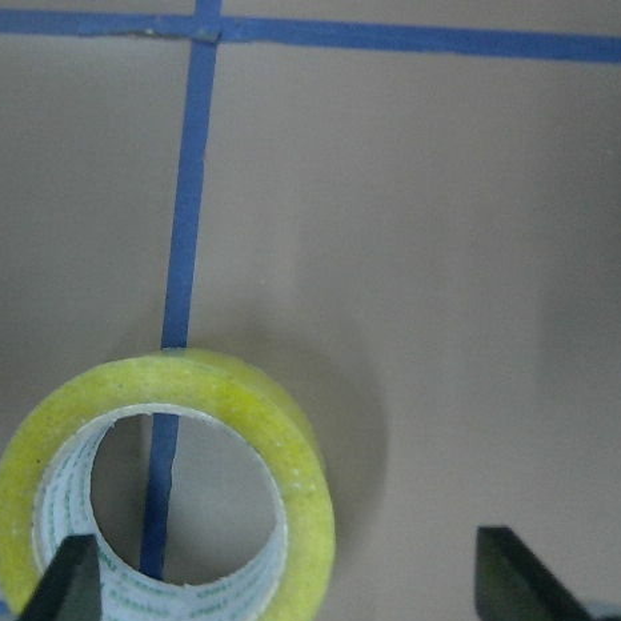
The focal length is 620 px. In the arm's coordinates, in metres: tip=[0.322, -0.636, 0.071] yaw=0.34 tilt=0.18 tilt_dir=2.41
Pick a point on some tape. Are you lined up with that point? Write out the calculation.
Tape: at (268, 600)
Spot straight below the gripper: (285, 515)
Offset right in the picture ≈ -0.006 m
Offset up in the picture ≈ -0.026 m
Picture right, in the arm's axes = (cos(yaw), sin(yaw)) = (cos(0.34), sin(0.34)) = (0.943, 0.333)
Picture up, in the arm's axes = (-sin(yaw), cos(yaw)) = (-0.333, 0.943)
Move = offset right × picture right + offset up × picture up = -0.006 × (0.943, 0.333) + (-0.026) × (-0.333, 0.943) = (0.003, -0.027) m
Target = tip + move = (0.322, -0.636) + (0.003, -0.027) = (0.325, -0.663) m
Length of the move = √(0.003² + (-0.027)²) = 0.027 m
Lined up (within 0.02 m)? 0.027 ≥ 0.02, so no
